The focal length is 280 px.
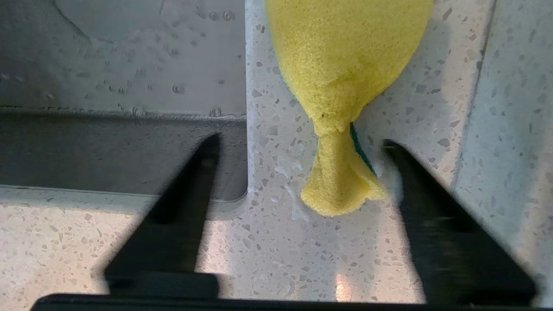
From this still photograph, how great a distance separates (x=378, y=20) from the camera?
4.08 inches

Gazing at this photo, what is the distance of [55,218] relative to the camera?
16.3cm

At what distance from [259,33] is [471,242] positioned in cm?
11.4

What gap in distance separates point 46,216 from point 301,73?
17.1 centimetres

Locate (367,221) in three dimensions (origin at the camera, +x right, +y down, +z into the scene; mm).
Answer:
(48, 34, 144)

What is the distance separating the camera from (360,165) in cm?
12.1

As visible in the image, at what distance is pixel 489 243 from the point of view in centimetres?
6.8

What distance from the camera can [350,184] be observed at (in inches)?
4.68

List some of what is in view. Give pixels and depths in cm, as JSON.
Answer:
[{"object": "unlifted sponge", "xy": [341, 86], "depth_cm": 10.9}]

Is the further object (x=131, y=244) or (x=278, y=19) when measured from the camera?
(x=278, y=19)

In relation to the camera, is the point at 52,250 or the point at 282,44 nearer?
the point at 282,44

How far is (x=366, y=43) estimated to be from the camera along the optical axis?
0.11 m

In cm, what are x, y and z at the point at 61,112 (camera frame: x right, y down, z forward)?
(-29.4, -6.0, 37.6)

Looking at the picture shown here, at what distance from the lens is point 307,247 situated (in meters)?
0.15

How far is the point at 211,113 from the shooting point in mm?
356

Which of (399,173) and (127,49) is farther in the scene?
(127,49)

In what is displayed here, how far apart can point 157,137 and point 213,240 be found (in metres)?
0.19

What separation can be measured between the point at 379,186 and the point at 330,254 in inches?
1.99
